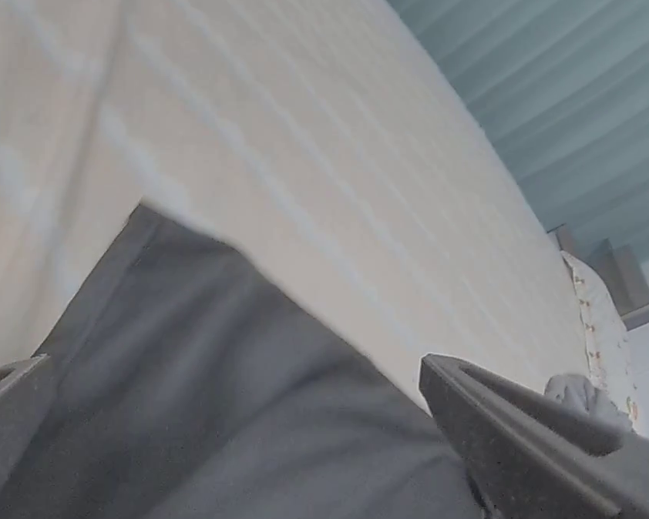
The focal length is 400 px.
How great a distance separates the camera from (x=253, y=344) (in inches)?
8.44

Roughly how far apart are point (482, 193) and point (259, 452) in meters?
0.703

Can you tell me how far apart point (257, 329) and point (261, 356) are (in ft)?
0.050

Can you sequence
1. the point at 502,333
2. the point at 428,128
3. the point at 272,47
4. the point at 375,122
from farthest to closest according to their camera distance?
the point at 428,128
the point at 502,333
the point at 375,122
the point at 272,47

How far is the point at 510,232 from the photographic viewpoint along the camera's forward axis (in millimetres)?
842

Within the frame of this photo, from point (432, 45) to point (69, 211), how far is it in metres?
1.420

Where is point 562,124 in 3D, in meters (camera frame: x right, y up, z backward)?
(0.893, 0.448, -1.340)

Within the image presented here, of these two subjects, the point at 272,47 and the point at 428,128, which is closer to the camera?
the point at 272,47

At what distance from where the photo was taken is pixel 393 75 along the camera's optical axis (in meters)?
0.646

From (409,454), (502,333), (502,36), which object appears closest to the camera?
(409,454)

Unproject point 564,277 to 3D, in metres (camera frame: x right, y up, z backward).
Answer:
(0.782, -0.084, -1.255)

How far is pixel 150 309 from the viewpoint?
17.1 centimetres

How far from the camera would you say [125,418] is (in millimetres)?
149

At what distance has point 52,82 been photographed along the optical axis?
0.529ft

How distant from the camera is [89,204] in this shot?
165mm

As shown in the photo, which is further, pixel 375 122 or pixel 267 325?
pixel 375 122

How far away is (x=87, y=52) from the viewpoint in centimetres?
18.2

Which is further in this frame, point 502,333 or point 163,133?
point 502,333

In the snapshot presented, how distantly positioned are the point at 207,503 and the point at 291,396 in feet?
0.245

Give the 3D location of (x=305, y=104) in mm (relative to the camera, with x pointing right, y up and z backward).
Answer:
(-15, 146, -360)

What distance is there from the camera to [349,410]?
25.7 centimetres

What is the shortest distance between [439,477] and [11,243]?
1.117 feet

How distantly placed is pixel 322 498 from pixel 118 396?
0.134m
